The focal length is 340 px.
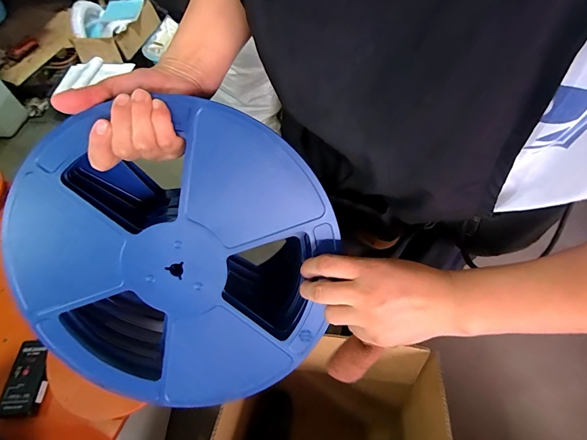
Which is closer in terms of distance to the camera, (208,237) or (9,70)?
(208,237)

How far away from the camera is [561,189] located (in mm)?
199

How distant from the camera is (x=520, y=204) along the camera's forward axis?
0.23 m

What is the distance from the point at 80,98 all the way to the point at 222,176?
0.14 m

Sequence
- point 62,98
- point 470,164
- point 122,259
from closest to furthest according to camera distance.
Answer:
point 470,164 → point 62,98 → point 122,259

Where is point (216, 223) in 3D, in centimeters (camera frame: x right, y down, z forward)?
(-7.5, 0.4, 32.9)

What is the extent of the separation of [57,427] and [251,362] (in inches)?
18.51

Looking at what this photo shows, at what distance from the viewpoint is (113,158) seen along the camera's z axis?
315mm

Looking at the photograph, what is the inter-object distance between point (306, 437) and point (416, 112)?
0.92m

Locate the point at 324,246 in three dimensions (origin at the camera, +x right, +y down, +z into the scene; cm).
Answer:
(3.1, 2.6, 33.5)

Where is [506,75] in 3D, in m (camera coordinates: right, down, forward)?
(0.106, -0.072, 0.167)

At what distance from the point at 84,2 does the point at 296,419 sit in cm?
203.2

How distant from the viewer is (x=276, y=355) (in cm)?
36.4

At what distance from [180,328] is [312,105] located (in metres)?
0.26

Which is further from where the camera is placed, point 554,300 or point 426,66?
point 554,300

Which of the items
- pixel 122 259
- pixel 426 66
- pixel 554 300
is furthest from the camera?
pixel 122 259

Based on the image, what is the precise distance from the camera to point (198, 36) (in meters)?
0.34

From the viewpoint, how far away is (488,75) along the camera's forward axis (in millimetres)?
171

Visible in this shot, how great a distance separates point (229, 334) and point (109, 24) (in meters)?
1.94

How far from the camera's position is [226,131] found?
317 millimetres

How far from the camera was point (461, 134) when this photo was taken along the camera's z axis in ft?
0.65

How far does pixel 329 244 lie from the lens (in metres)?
0.33

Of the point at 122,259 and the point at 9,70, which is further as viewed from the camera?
the point at 9,70
